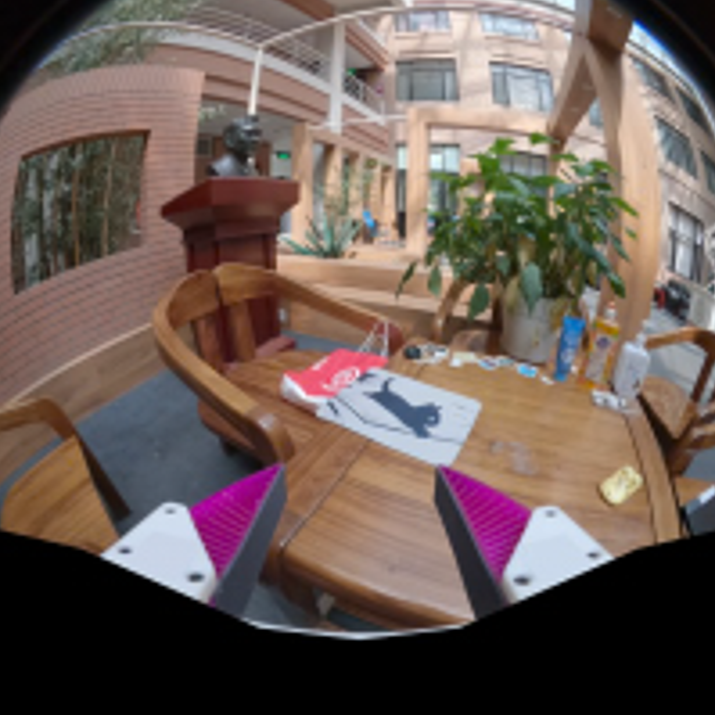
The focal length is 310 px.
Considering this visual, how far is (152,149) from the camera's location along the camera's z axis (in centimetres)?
126.4

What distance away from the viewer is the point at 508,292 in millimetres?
1009

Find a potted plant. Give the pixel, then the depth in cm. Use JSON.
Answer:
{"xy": [533, 224], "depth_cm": 94.3}

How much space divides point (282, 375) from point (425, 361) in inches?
19.81

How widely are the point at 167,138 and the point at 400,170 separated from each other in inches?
277.27

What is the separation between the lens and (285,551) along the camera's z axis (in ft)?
1.019

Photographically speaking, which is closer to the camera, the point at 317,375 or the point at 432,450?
the point at 432,450

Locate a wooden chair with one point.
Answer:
[217, 332]

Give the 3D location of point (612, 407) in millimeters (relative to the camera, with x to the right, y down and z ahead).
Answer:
(585, 117, 533)

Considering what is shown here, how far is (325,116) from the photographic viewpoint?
5.066 meters

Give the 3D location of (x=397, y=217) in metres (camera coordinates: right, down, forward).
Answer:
(0.920, -3.275, 6.813)

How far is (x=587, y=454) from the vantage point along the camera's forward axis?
427 millimetres

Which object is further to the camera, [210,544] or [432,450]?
[432,450]

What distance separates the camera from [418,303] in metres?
1.963

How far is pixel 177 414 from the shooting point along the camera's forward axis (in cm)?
141.6

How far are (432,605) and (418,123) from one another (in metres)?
5.249

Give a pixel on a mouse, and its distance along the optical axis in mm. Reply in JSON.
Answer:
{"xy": [411, 350], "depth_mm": 764}

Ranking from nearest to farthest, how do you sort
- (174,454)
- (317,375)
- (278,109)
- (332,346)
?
(317,375) → (174,454) → (332,346) → (278,109)

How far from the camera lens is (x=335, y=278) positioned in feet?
8.231

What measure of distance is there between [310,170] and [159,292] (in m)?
4.399
